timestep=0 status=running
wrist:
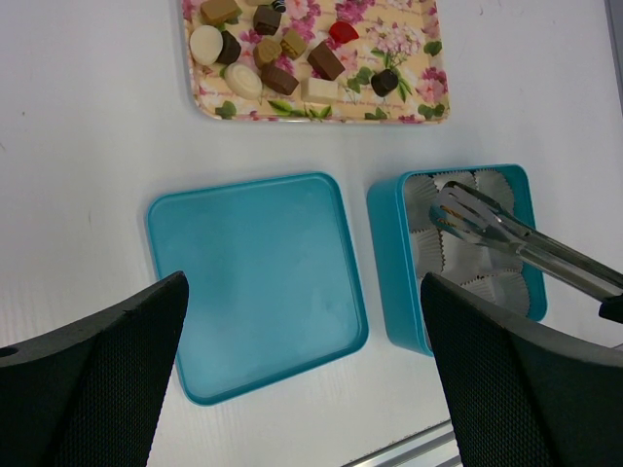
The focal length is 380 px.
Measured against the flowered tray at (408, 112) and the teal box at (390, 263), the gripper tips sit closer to the teal box.
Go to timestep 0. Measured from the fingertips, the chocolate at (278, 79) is 270 mm away.
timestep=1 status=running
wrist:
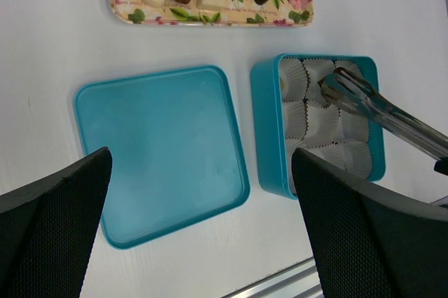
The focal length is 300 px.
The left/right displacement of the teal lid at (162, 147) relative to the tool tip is 50 mm left.
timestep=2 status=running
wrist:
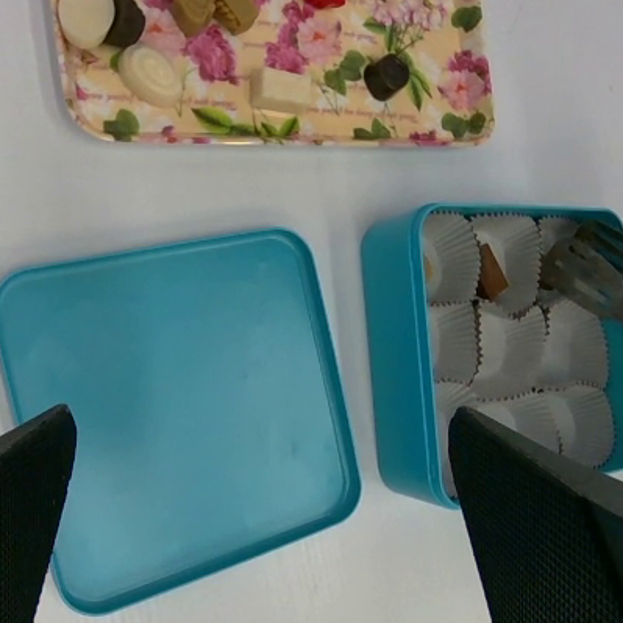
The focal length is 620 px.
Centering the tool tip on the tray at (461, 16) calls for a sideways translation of 142 mm right.
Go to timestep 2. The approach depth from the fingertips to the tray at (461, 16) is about 383 mm.
